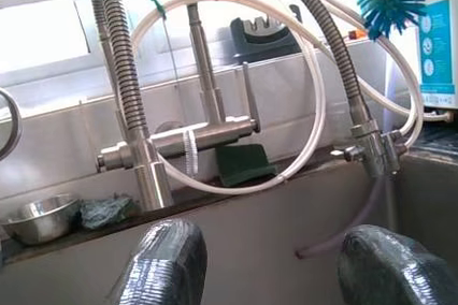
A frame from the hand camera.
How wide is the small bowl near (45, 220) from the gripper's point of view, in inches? about 3.1 in
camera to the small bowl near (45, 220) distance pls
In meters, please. about 0.458 m
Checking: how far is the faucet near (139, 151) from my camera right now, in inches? about 11.7 in
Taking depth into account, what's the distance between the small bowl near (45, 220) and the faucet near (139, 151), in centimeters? about 21.8 cm
